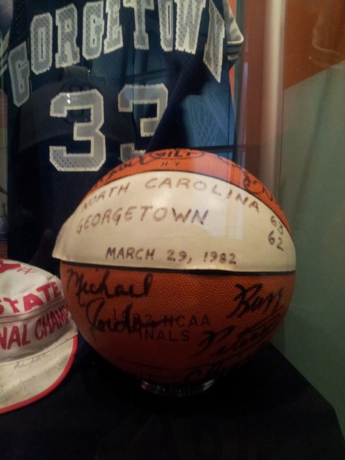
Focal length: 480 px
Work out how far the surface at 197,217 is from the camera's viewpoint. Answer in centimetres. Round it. 47cm
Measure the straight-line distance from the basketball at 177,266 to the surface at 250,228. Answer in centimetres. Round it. 9cm
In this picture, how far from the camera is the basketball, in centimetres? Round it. 47cm
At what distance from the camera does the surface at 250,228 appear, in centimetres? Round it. 49cm
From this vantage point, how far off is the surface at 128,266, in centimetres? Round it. 47cm
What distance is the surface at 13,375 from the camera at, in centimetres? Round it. 57cm
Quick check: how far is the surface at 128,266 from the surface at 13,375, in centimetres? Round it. 22cm
